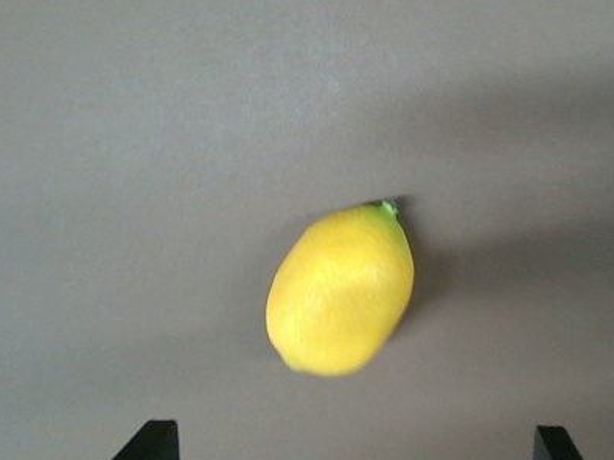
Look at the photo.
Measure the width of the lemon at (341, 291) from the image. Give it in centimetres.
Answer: My estimate is 6.1 centimetres.
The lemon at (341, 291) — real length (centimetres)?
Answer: I'd guess 8.6 centimetres.
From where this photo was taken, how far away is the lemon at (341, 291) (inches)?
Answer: Maybe 10.7 inches.
